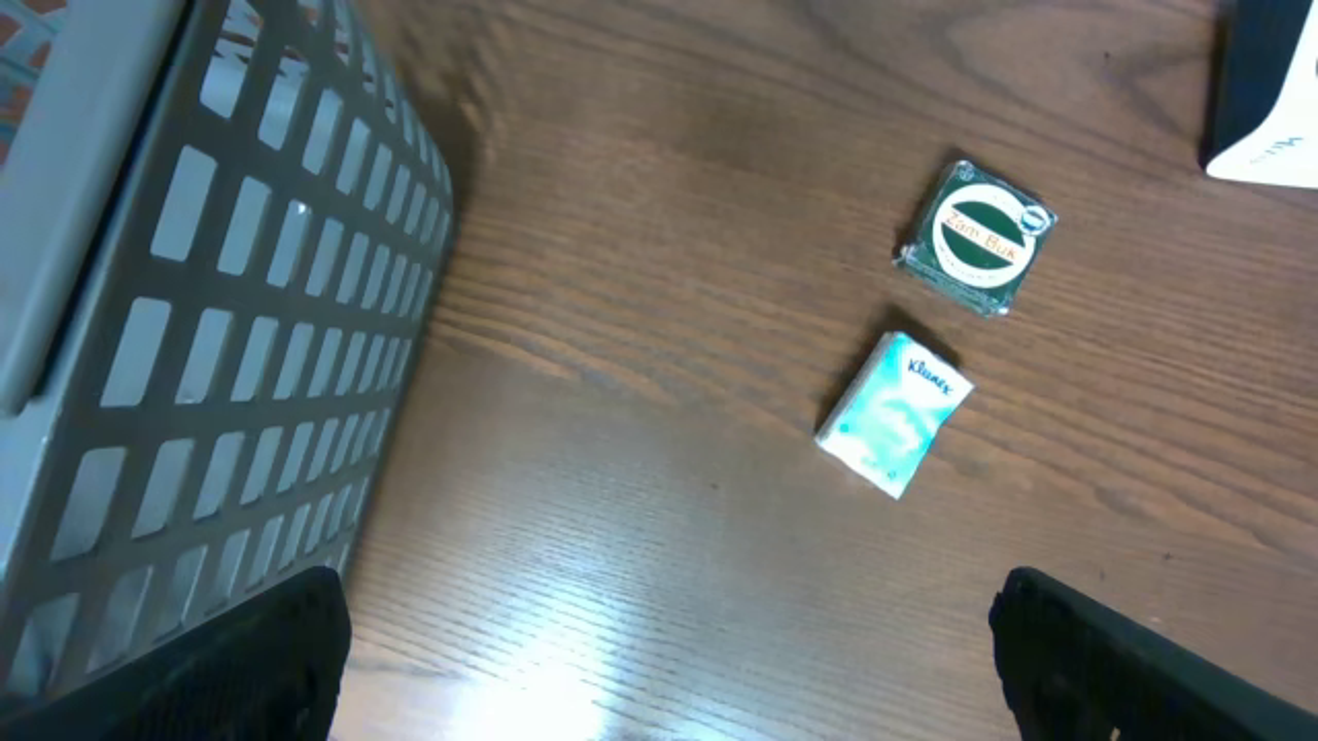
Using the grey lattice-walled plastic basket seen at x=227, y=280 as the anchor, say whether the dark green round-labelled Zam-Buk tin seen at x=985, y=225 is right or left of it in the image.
right
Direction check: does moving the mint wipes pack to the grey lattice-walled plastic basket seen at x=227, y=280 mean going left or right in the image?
left
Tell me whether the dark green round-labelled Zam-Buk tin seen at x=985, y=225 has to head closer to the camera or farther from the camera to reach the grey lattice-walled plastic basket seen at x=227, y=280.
closer
